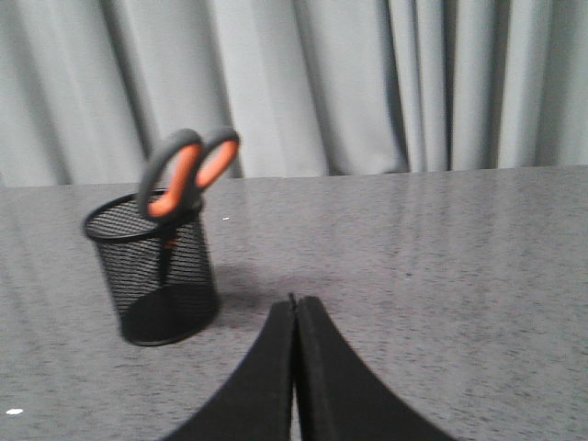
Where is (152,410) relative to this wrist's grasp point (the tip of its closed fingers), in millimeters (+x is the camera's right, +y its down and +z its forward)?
(-93, 95, 171)

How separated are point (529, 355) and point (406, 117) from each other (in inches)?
15.46

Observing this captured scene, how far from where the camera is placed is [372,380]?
0.248 feet

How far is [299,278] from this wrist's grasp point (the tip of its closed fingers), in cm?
29.2

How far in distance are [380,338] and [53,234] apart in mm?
436

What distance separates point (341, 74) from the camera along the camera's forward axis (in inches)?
24.64

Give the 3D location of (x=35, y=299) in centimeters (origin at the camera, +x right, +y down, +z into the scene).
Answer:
(-24.7, 8.3, 42.8)

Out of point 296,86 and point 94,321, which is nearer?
point 94,321

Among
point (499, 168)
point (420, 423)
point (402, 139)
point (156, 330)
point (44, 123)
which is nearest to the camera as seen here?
point (420, 423)

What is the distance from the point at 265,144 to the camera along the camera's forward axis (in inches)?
25.67

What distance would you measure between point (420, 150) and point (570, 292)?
321 millimetres

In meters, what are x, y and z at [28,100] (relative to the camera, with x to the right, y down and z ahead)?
(-0.418, -0.172, 0.707)

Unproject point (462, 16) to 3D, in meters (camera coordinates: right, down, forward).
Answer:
(0.205, -0.241, 0.563)

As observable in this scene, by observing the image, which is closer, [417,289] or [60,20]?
[417,289]

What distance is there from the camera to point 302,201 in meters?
0.565

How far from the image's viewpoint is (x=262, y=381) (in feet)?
0.249

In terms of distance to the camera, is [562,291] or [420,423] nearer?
[420,423]

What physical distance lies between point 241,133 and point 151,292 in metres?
0.378

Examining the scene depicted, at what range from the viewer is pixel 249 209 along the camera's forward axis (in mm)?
563

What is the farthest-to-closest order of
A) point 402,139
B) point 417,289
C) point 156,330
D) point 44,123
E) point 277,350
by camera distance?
point 44,123
point 402,139
point 417,289
point 156,330
point 277,350

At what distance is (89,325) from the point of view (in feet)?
1.240

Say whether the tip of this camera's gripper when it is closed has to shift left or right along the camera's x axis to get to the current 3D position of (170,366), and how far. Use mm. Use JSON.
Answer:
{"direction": "left", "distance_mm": 91}

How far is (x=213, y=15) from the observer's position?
24.00 inches

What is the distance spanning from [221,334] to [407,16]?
0.442 m

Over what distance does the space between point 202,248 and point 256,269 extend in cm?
9.7

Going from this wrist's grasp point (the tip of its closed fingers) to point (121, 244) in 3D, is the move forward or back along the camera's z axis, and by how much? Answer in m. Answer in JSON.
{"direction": "forward", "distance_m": 0.181}

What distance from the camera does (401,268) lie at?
1.324ft
